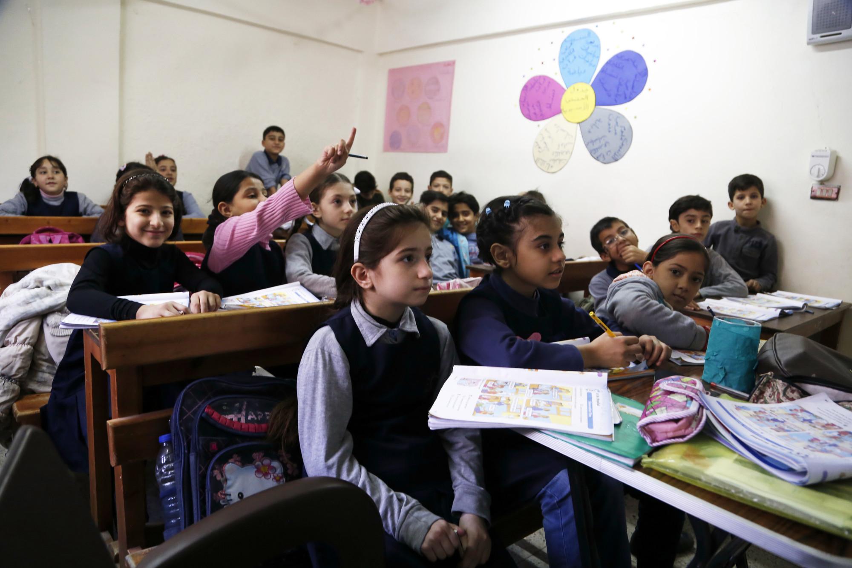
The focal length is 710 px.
Along whichever side is longest, how long is the plastic water bottle near (168,486) in feet? Approx. 0.7 feet.
How wide is the teal pencil holder near (732,353) from the gripper's point of view in feet? Approx. 0.3 feet.
Determine the physical width of the hello kitty backpack near (227,442). I need it in feet. Approx. 0.9 feet.
